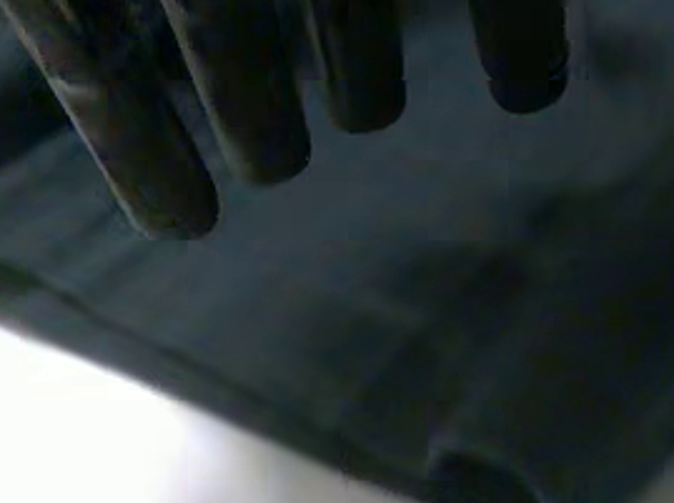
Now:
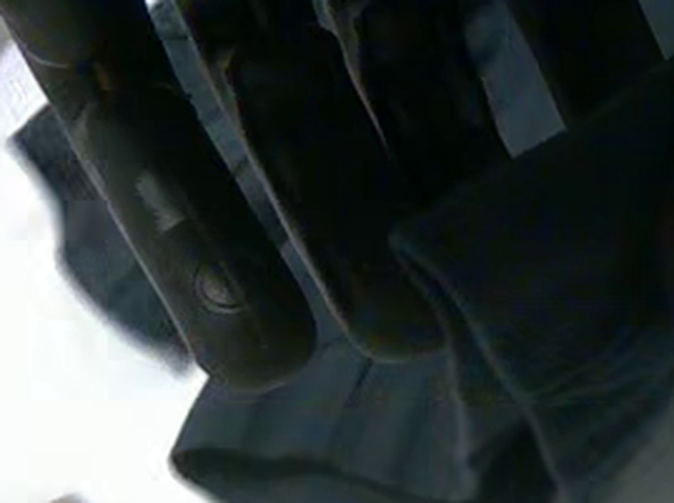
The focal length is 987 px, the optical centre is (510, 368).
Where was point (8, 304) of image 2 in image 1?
out of view
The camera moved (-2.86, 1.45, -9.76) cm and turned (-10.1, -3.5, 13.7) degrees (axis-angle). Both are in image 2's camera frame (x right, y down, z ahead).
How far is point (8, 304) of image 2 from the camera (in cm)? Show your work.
In image 1: out of view, so can't triangulate
Depth by eye ≈ 55.6 cm
